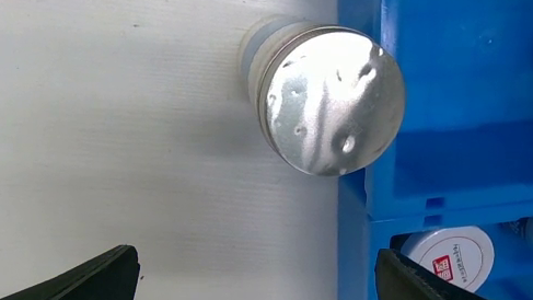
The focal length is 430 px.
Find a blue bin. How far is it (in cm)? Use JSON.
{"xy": [508, 138], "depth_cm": 30.5}
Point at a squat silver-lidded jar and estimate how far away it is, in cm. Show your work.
Pixel: (325, 87)
Opposite edges: (306, 172), (331, 25)
Size in the image = √((331 - 306)² + (172 - 25)²) = 149 px
True size ≈ 5.7 cm
Depth = focal length · true size / size in the image = 430 · 5.7 / 149 = 16.4 cm
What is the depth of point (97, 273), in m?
0.12
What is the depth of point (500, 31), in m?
0.31
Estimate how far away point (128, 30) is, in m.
0.28
